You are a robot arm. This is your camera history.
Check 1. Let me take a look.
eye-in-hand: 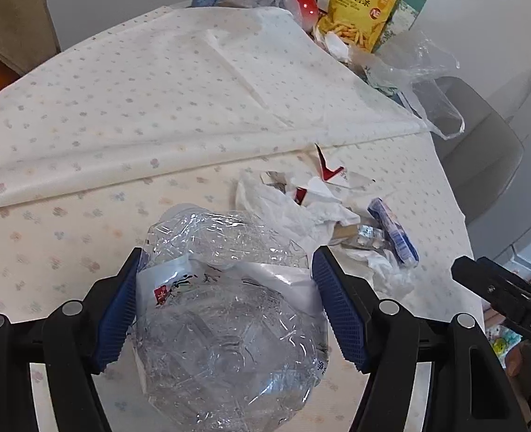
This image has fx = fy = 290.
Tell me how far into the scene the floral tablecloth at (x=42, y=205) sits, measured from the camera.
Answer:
The floral tablecloth at (x=42, y=205) sits about 169 mm away.
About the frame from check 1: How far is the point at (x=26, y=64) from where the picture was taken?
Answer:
303 mm, roughly.
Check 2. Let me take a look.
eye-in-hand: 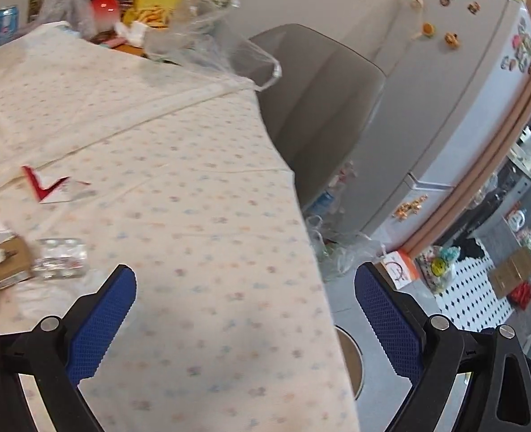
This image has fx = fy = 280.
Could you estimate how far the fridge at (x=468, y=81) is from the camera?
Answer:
The depth is 679 mm.
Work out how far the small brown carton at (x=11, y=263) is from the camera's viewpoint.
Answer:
Looks like 135 mm.
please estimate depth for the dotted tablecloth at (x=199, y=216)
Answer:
Somewhere near 279 mm.
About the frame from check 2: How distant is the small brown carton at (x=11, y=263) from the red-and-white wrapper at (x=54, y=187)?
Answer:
Roughly 108 mm.
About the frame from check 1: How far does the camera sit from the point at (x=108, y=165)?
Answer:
Close to 192 mm.
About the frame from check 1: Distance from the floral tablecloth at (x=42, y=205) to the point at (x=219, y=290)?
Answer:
Somewhere around 172 mm.
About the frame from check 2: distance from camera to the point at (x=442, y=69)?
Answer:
Depth: 755 mm.
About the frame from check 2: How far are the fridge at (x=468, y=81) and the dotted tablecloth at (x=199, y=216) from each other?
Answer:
Roughly 988 mm in a straight line.
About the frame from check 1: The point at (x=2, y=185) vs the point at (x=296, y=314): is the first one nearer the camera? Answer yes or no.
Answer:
no
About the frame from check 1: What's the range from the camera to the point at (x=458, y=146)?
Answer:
Close to 738 mm.
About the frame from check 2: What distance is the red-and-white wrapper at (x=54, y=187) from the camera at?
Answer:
Estimated at 217 mm.
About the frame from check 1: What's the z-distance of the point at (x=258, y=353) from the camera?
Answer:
That's 90 mm.
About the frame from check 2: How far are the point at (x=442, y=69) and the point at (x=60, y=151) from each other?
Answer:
Somewhere around 1126 mm.
